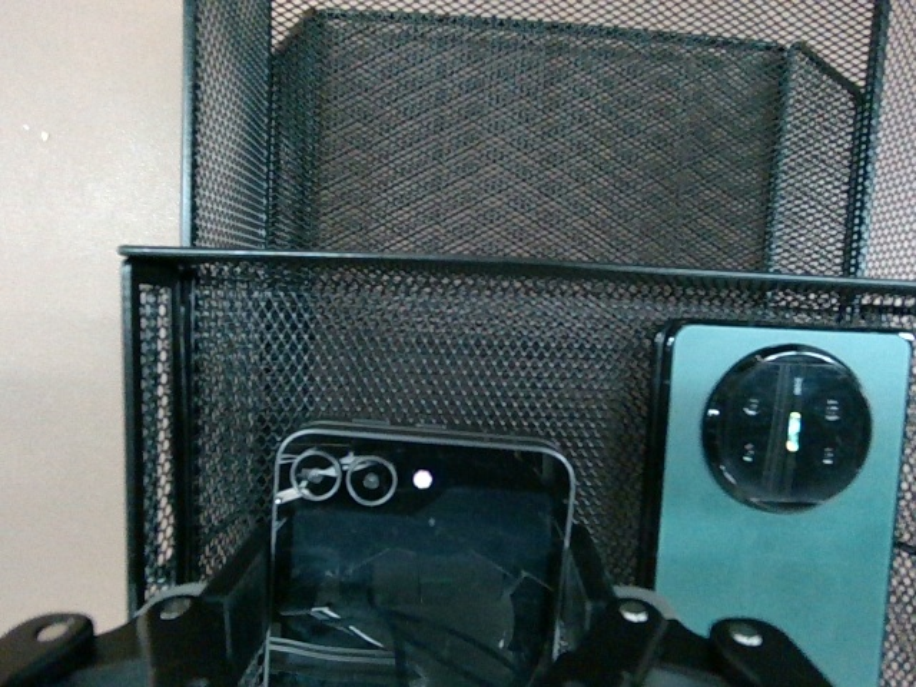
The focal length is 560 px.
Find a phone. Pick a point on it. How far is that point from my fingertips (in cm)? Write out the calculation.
Where the fingertips would meet: pixel (425, 547), depth ≈ 16.4 cm
Phone: pixel (421, 540), depth ≈ 13.4 cm
Forward = object depth - fingertip depth = 13.4 - 16.4 = -3.0 cm
Right of the fingertips ≈ 0.1 cm
Down from the fingertips ≈ -1.2 cm
Distance = √(forward² + right² + down²) = √((-3.0)² + 0.1² + (-1.2)²) = 3.2 cm
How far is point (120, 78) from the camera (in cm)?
27.3
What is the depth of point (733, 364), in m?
0.151
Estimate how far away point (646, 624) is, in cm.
10.5
